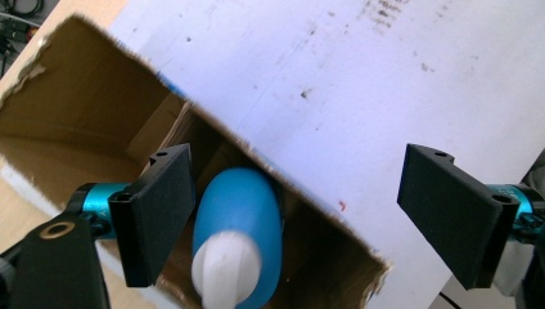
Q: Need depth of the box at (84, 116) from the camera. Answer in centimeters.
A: 25 cm
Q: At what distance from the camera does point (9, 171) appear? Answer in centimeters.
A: 35 cm
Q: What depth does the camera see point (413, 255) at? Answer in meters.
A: 0.32 m
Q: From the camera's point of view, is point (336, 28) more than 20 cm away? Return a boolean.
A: True
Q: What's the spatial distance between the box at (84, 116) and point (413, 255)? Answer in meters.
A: 0.37 m
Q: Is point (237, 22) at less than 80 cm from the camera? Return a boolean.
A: True
